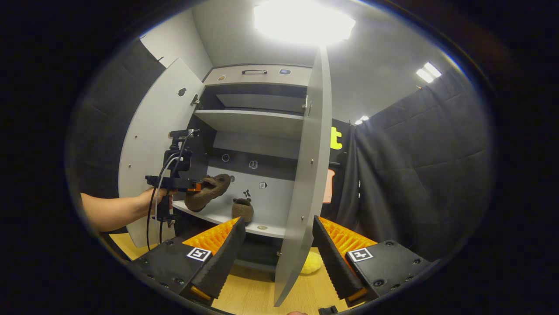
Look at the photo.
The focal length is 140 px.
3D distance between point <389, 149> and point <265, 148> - 36.6 inches
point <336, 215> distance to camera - 40.3 inches
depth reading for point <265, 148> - 30.5 inches
